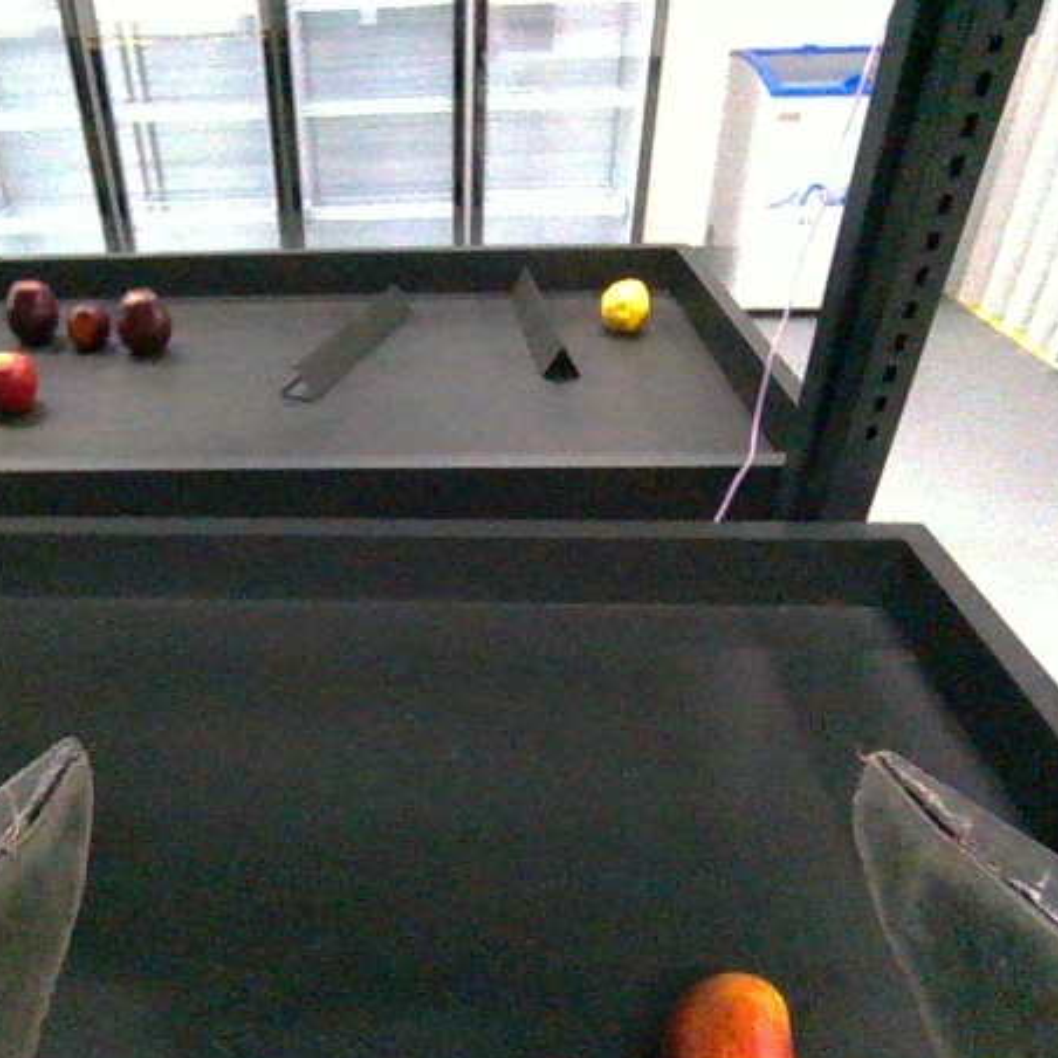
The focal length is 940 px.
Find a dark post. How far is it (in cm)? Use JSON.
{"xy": [885, 232], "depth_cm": 63.3}
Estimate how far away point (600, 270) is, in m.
1.432
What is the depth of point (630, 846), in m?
0.581
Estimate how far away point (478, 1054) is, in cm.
47.2
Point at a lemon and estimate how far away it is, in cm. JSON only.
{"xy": [623, 303], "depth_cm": 127.1}
